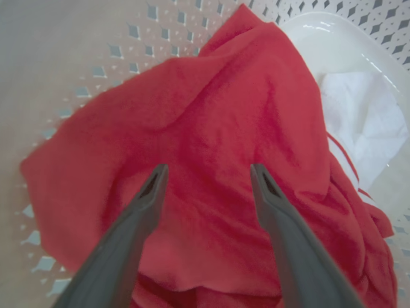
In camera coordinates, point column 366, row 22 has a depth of 159 mm.
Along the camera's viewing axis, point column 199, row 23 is 148 mm out.
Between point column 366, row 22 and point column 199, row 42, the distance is 134 mm.
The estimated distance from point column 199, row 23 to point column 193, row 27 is 5 mm.
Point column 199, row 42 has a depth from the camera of 161 mm.
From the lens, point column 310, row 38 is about 187 mm away.
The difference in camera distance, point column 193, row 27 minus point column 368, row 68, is -27 mm.
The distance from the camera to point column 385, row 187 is 169 mm.
